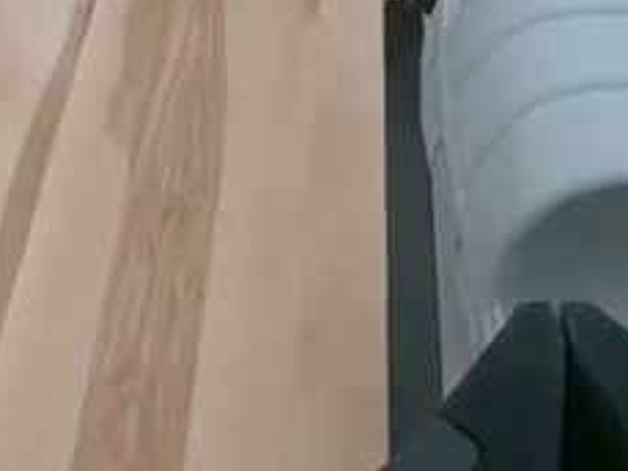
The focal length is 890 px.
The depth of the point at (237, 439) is 37.7 centimeters.
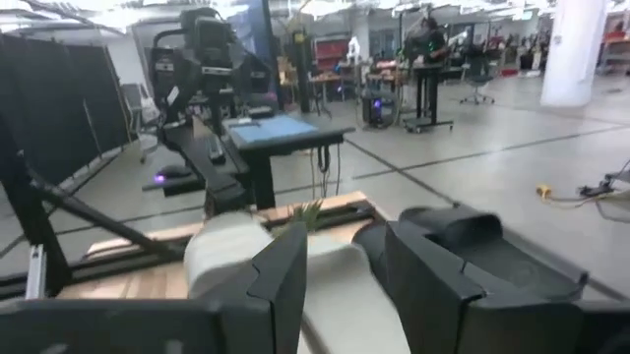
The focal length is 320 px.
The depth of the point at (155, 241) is 71.6 centimeters.
